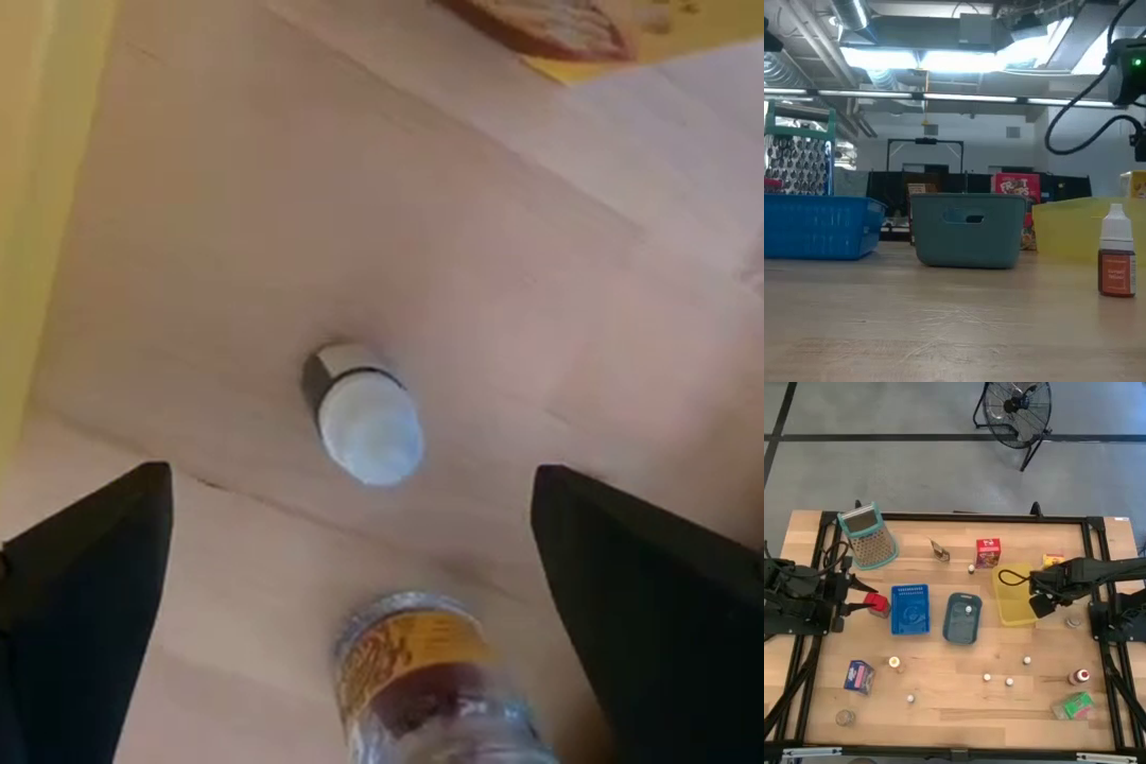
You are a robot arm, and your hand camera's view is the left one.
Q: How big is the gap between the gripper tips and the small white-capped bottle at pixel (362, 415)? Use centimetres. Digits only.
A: 1.5
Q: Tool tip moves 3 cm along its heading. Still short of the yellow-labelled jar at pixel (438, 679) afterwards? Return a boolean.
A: False
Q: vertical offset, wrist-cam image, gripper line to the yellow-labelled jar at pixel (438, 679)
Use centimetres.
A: 5.4 down
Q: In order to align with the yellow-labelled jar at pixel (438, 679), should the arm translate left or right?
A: right
